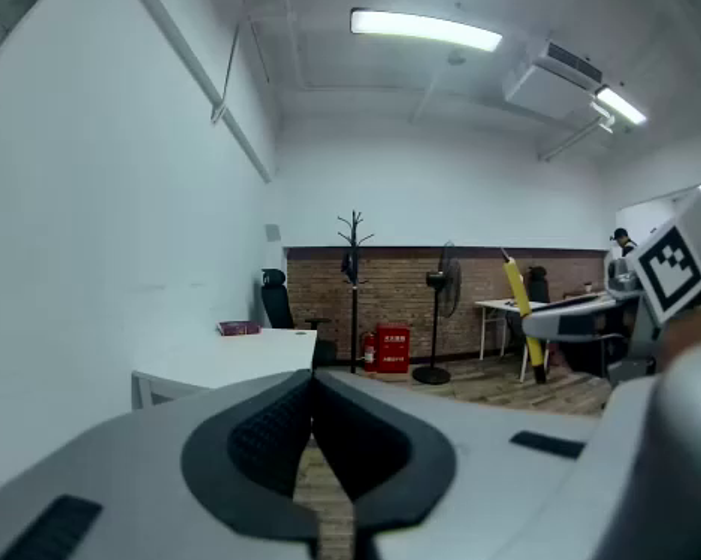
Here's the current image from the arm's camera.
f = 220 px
<question>What's the range from the camera to the point at x=495, y=251?</question>
<answer>9.8 ft</answer>
<question>quick check: the point at x=183, y=163 or the point at x=505, y=211 closer to cam?</question>
<answer>the point at x=183, y=163</answer>
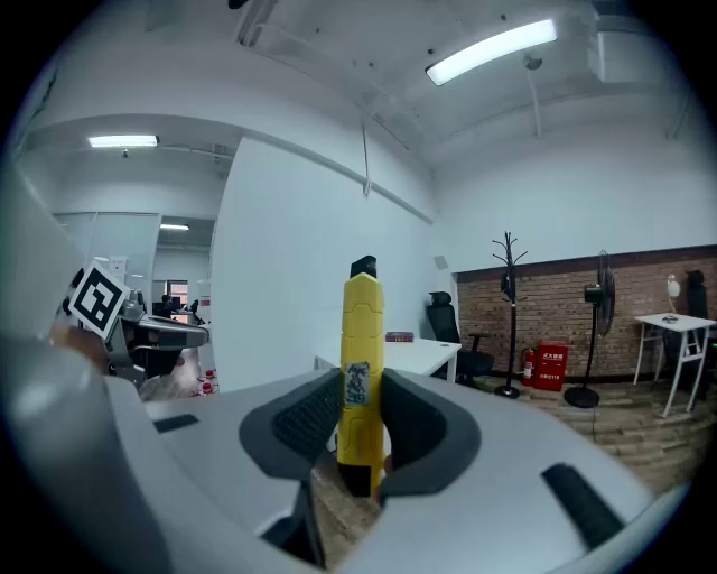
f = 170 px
<question>What's the range from the camera to the point at x=304, y=363?</question>
<answer>3.2 ft</answer>
<question>quick check: the point at x=427, y=346 or the point at x=371, y=405 closer to cam?</question>
<answer>the point at x=371, y=405</answer>
